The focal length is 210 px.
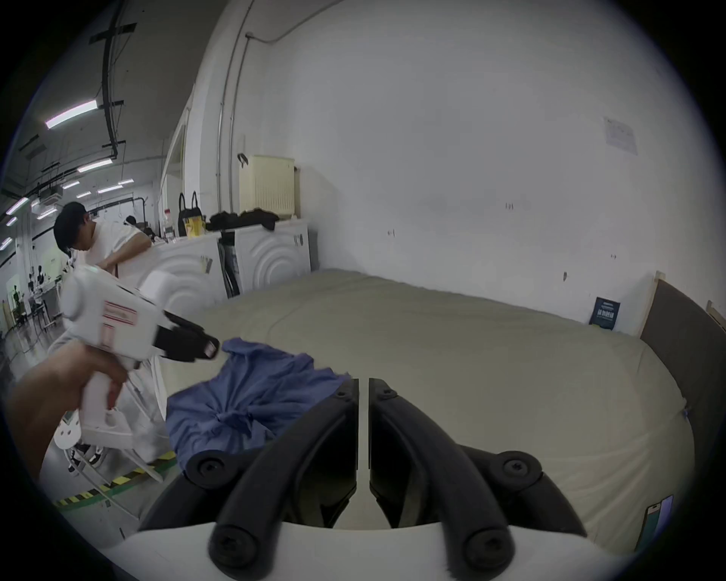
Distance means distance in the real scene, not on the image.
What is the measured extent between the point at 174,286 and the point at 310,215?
3.626 feet

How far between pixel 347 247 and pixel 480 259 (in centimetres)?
85.7

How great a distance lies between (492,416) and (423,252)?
93.1cm

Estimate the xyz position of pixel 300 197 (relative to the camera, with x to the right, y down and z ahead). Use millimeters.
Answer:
(-501, -751, 1582)

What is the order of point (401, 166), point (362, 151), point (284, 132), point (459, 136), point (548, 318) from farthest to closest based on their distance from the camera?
point (284, 132), point (362, 151), point (401, 166), point (459, 136), point (548, 318)

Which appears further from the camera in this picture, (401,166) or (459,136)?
(401,166)

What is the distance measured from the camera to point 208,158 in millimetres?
1350

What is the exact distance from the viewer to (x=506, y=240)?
0.867m

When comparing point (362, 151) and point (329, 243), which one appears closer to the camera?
point (362, 151)

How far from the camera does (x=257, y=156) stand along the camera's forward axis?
115.9cm

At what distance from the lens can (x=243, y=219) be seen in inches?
43.64

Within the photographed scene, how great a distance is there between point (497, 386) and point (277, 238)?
131.0 cm

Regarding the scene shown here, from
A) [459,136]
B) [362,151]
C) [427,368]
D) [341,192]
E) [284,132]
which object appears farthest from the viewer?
[284,132]

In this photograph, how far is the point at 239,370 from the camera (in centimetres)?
48.0

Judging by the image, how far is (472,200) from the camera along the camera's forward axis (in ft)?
2.980

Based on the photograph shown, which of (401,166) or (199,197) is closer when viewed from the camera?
(401,166)

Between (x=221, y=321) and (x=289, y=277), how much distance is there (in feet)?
2.220

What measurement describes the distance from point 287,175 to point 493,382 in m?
1.706

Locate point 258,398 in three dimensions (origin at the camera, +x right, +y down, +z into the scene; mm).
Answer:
(-227, 235, 396)

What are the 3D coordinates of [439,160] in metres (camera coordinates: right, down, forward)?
(0.392, -0.669, 0.932)

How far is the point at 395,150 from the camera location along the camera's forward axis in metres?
1.042

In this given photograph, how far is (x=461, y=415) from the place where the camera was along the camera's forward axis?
366 mm

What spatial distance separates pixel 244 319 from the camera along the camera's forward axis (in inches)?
29.96
